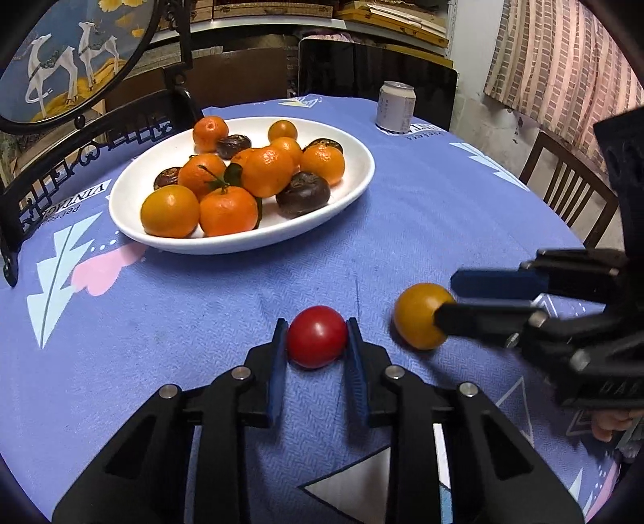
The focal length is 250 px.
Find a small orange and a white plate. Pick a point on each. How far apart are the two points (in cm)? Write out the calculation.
Small orange: pixel (323, 161), depth ~ 19.8 cm
White plate: pixel (133, 186), depth ~ 18.6 cm
Difference across the image ~ 18.9 cm
Depth difference = 19.8 - 18.6 = 1.2 cm
Distance = sqrt(difference across the image**2 + depth difference**2) = sqrt(18.9**2 + 1.2**2) = 18.9 cm
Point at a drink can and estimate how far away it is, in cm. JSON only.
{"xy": [397, 100], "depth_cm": 33.4}
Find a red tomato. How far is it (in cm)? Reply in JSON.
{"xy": [316, 339], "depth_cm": 10.7}
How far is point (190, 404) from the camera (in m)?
0.063
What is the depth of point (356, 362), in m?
0.089
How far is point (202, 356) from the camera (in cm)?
11.9
